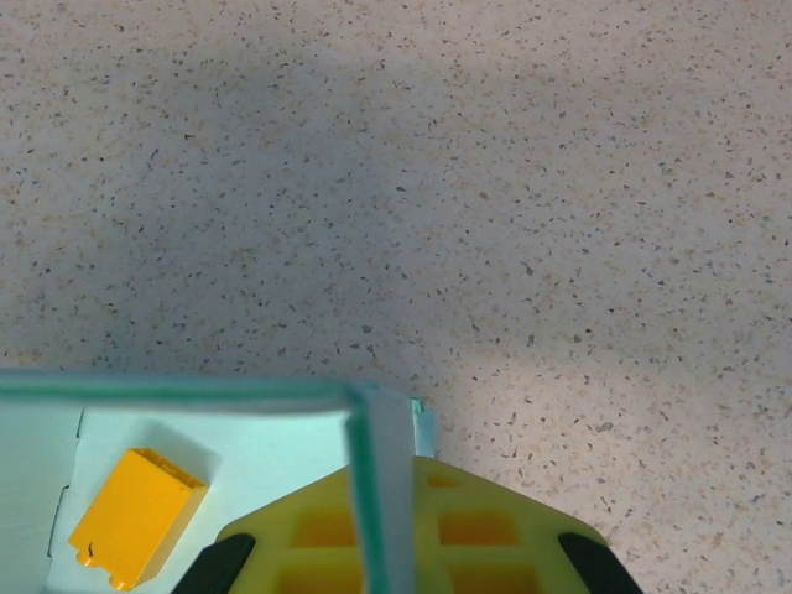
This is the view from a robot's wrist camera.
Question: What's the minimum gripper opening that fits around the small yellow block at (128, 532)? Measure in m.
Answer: 0.03 metres

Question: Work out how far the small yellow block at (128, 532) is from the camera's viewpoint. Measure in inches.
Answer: 7 inches

